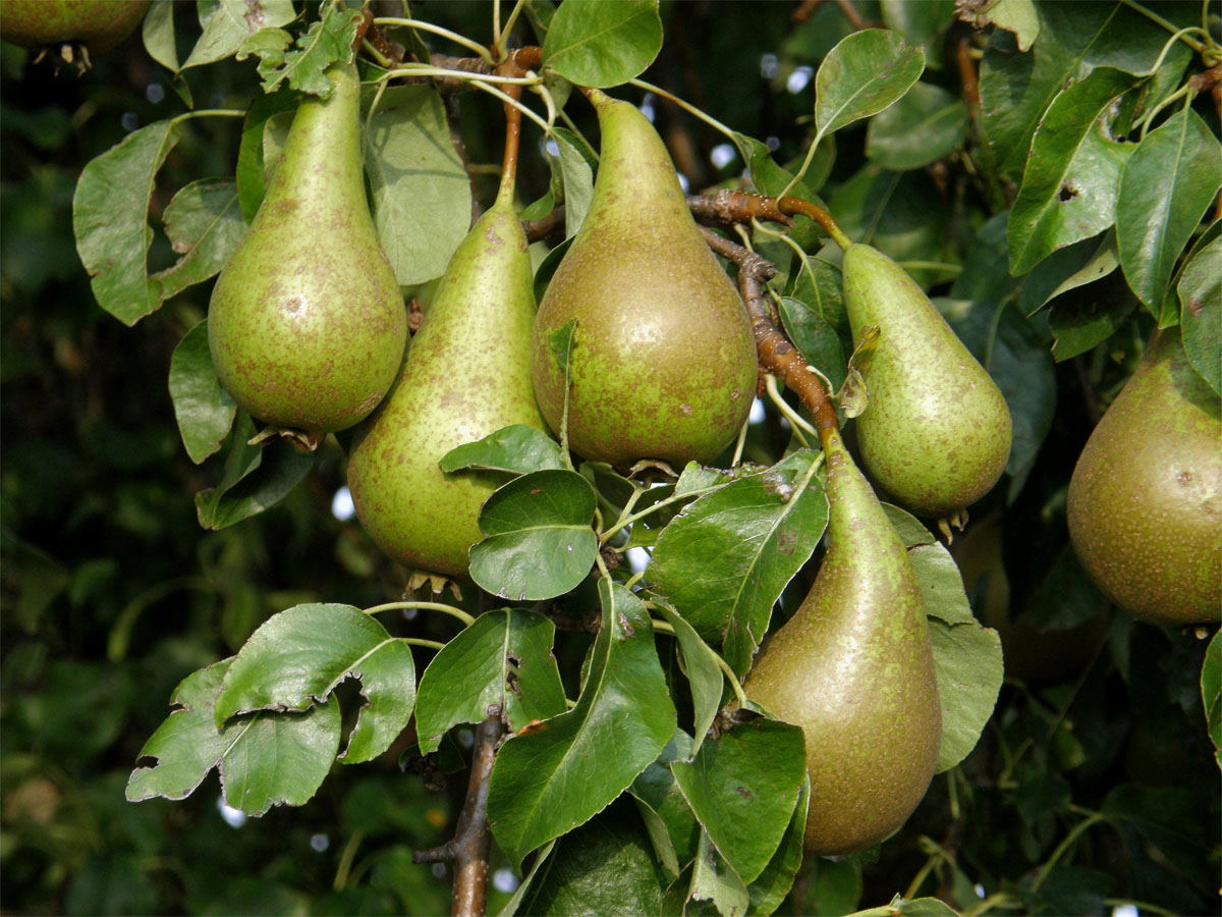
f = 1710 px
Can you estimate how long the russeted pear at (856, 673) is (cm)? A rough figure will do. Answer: About 12 centimeters.
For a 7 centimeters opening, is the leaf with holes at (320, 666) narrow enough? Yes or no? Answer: yes
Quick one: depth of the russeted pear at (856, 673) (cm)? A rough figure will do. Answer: It's 49 centimeters away.
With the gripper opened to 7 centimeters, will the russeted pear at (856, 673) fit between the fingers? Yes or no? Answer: yes
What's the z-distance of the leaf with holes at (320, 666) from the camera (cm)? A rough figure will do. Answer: Depth: 52 centimeters.
